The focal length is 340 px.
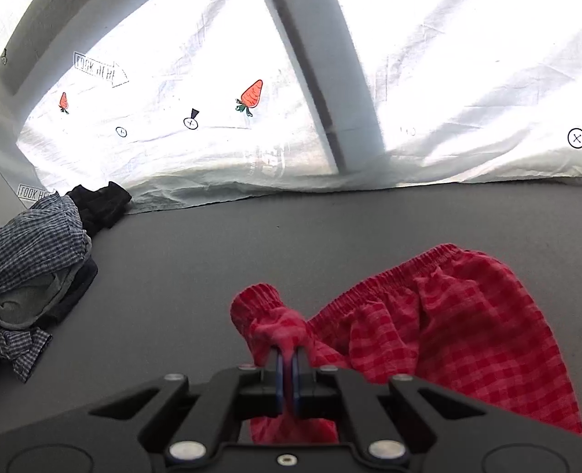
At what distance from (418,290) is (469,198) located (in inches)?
7.14

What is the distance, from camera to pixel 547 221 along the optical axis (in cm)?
29.3

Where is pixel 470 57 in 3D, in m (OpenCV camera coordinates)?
(0.194, -0.201, 0.297)

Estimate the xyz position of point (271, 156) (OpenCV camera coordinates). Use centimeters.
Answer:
(-3.1, -12.6, 52.5)

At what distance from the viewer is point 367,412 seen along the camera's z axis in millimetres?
67

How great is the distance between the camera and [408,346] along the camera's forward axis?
230 mm

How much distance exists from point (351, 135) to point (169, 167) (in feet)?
1.30

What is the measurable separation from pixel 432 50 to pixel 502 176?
6.86 inches

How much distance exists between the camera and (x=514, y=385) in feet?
0.59

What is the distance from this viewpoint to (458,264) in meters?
0.25

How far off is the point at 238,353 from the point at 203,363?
4.1cm

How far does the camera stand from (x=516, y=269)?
269mm

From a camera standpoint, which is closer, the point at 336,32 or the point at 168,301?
the point at 336,32

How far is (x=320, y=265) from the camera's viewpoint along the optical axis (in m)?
0.37

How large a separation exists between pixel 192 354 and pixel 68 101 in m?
0.62

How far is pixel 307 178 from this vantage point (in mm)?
502

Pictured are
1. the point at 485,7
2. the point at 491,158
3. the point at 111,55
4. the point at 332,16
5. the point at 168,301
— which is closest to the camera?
the point at 485,7

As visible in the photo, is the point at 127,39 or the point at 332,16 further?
the point at 127,39

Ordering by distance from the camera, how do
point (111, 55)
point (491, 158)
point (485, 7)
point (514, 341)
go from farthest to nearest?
point (111, 55) > point (491, 158) > point (485, 7) > point (514, 341)

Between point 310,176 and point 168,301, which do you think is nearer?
point 168,301

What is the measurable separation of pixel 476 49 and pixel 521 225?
197 millimetres

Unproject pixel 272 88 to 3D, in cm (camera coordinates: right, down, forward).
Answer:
(-2.4, -20.2, 43.0)

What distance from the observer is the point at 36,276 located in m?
0.50
